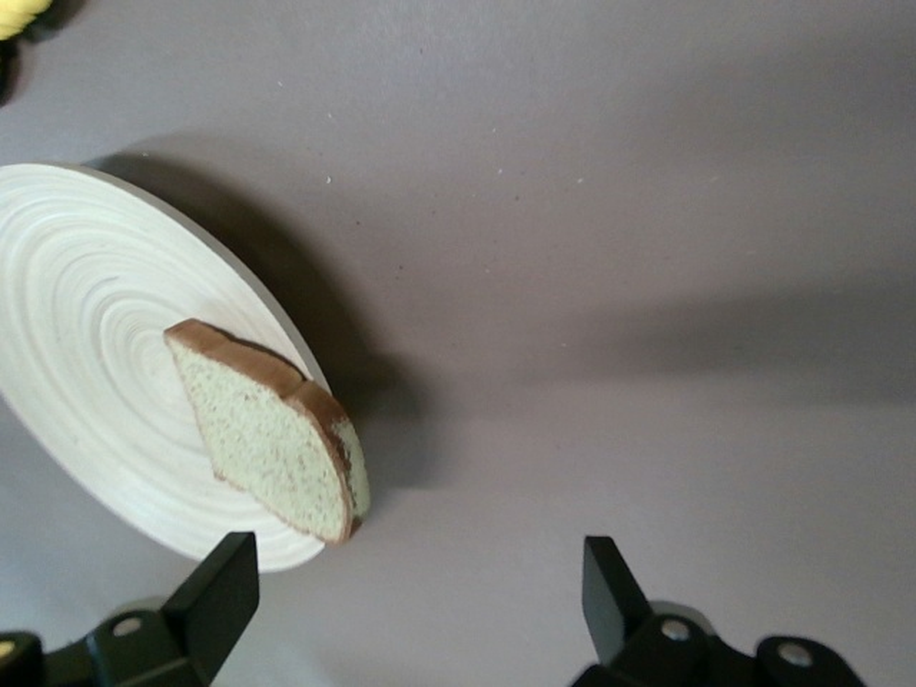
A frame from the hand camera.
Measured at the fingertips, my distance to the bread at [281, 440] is 5.9 inches.
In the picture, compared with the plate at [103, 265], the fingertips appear lower.
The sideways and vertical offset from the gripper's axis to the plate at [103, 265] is 8.0 inches left and 3.5 inches up.
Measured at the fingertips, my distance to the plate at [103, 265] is 11.3 inches.
